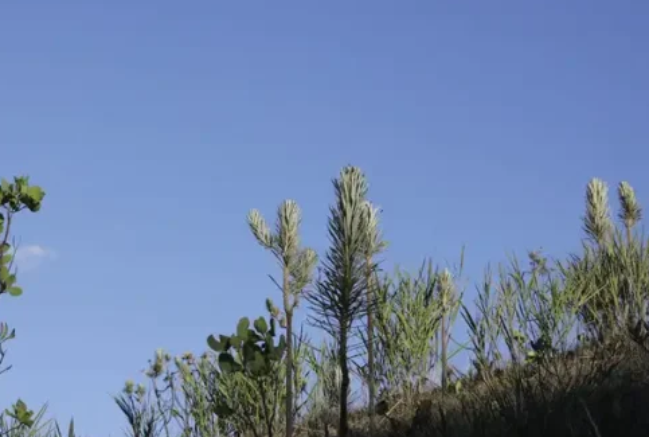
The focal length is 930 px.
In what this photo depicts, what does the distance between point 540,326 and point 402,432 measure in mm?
2585

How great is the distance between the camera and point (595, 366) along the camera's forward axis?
7151mm

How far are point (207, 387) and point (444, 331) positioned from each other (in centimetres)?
257

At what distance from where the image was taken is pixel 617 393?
19.7ft

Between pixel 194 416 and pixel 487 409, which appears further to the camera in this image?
pixel 194 416

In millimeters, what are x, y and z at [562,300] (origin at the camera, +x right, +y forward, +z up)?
(2223, 8824, -774)

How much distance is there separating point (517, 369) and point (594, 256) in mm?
2311

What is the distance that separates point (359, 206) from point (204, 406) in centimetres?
467

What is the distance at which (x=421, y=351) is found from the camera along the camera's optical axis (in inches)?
352

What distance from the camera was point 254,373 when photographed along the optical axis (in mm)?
6192

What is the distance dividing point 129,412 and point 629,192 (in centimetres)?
617

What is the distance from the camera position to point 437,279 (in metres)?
9.30

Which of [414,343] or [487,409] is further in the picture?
[414,343]

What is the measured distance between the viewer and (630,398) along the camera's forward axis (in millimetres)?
5869

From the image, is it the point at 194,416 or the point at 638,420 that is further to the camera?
the point at 194,416

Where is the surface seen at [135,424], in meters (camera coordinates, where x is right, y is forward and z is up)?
(-1.95, 9.39, -2.12)

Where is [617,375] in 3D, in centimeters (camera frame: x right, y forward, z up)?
(207, 664, -112)

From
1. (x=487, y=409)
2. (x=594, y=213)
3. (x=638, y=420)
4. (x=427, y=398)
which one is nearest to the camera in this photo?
(x=638, y=420)

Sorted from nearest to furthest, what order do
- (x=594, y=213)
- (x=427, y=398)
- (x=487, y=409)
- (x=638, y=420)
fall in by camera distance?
(x=638, y=420), (x=487, y=409), (x=427, y=398), (x=594, y=213)

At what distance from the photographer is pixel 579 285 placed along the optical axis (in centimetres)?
916

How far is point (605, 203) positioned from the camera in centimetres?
1080

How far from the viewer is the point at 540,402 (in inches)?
229

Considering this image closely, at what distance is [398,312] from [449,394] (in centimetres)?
91
